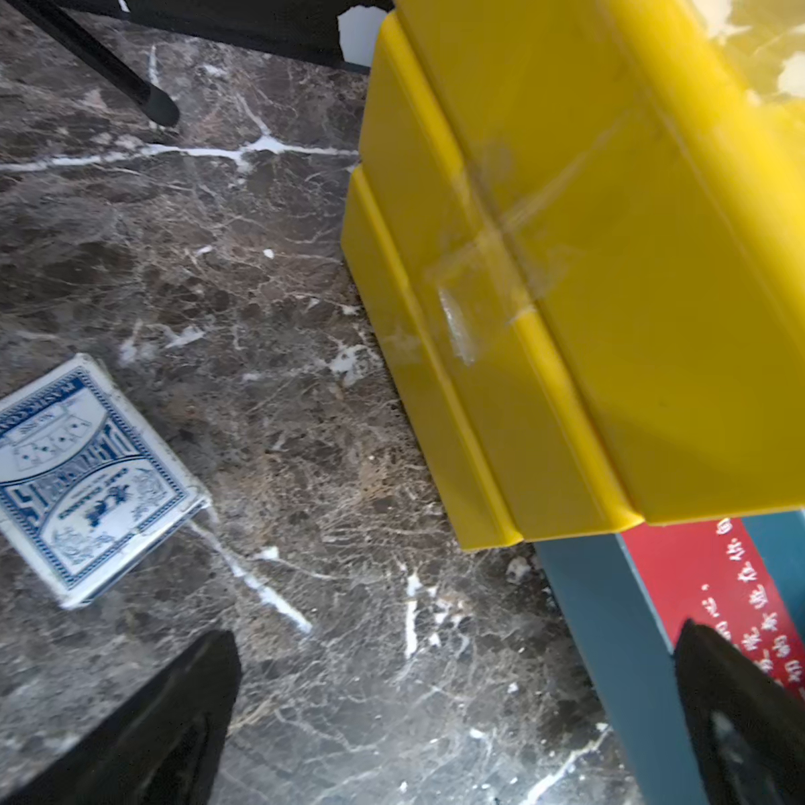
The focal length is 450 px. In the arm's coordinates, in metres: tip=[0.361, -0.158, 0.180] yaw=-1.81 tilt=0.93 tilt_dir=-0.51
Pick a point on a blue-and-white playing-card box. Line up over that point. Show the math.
Blue-and-white playing-card box: at (79, 481)
Where the gripper would land: (346, 622)
Offset right in the picture: about -0.127 m
Offset up in the picture: about 0.057 m
Picture right, in the arm's axes = (cos(yaw), sin(yaw)) = (cos(-1.81), sin(-1.81)) = (-0.237, -0.972)
Picture up, in the arm's axes = (-sin(yaw), cos(yaw)) = (0.972, -0.237)
Move = offset right * picture right + offset up * picture up = -0.127 * (-0.237, -0.972) + 0.057 * (0.972, -0.237) = (0.086, 0.110) m
New position = tip + move = (0.361, -0.158) + (0.086, 0.110) = (0.447, -0.048) m
Length of the move = sqrt(0.086^2 + 0.110^2) = 0.140 m
Lined up already (within 0.02 m)? 0.140 >= 0.02, so no
